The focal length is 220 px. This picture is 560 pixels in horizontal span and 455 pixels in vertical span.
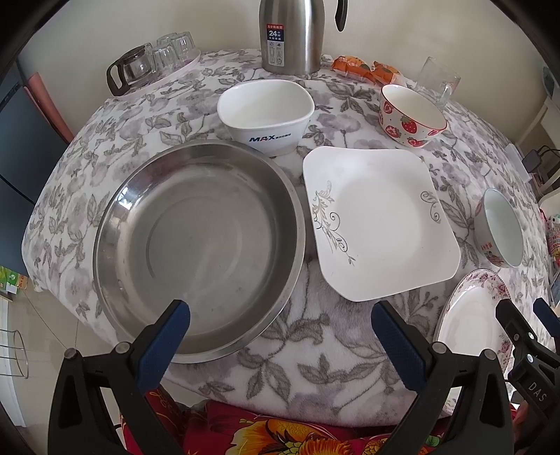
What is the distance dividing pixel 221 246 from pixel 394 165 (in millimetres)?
226

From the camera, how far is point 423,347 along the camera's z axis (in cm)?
6.1

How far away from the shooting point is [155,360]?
6.5cm

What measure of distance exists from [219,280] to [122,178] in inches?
9.02

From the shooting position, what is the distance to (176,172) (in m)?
0.240

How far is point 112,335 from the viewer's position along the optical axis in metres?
0.176

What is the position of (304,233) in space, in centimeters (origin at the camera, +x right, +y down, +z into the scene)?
(2.2, -0.6, 18.1)

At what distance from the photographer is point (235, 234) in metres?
0.218

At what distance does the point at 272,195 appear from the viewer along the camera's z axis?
216 mm

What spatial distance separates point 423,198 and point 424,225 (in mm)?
34

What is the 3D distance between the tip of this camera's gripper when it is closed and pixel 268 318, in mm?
39

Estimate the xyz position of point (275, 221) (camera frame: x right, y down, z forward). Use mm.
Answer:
(-3, -20, 220)

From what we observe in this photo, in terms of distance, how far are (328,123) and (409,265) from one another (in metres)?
0.226

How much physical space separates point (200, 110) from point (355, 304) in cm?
35.1

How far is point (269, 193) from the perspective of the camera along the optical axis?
0.723 ft

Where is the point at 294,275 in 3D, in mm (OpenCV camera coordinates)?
(12, 28, 170)

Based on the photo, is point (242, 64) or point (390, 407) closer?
point (390, 407)

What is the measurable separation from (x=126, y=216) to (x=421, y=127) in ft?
1.303

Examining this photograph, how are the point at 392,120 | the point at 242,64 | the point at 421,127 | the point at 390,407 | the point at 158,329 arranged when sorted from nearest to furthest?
the point at 158,329, the point at 390,407, the point at 421,127, the point at 392,120, the point at 242,64

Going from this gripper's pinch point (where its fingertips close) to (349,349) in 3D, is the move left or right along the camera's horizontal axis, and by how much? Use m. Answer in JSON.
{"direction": "right", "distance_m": 0.066}

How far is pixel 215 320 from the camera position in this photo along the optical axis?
18.8 centimetres

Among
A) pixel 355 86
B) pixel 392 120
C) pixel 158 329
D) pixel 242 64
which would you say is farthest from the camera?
pixel 242 64

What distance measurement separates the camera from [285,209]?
202 millimetres

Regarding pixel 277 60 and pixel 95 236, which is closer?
pixel 95 236

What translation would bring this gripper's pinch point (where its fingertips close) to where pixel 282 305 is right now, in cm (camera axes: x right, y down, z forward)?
(0.3, 1.5, 3.1)

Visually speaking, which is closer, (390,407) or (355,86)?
(390,407)

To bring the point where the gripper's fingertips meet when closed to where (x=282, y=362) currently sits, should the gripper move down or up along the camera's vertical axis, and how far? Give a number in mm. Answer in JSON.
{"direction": "down", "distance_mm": 75}
